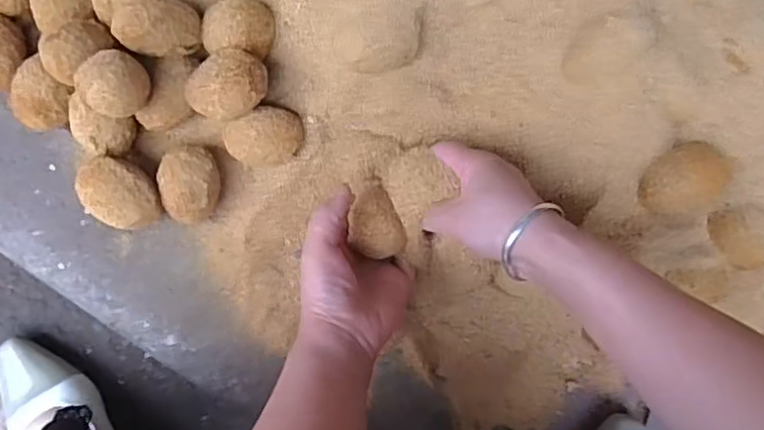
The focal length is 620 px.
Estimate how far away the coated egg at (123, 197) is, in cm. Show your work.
Edges: (75, 192), (157, 192)
Real size ≈ 6.5 cm
Apparent size = 157 − 75 = 82 px
Distance = focal length × real size ÷ apparent size = 620 × 6.5 ÷ 82 = 49.1 cm
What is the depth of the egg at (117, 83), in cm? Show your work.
Edges: (73, 82), (151, 82)
Real size ≈ 5.6 cm
Apparent size = 151 − 73 = 78 px
Distance = focal length × real size ÷ apparent size = 620 × 5.6 ÷ 78 = 44.5 cm
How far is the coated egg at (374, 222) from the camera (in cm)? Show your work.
Edges: (356, 183), (391, 257)
Real size ≈ 6.2 cm
Apparent size = √((391 − 356)² + (257 − 183)²) = 82 px
Distance = focal length × real size ÷ apparent size = 620 × 6.2 ÷ 82 = 46.9 cm
